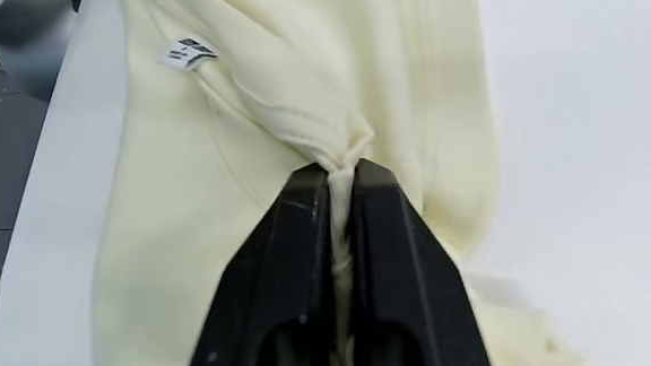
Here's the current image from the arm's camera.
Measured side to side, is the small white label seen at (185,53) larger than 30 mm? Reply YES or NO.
NO
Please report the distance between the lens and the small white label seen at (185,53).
Roughly 11.5 cm
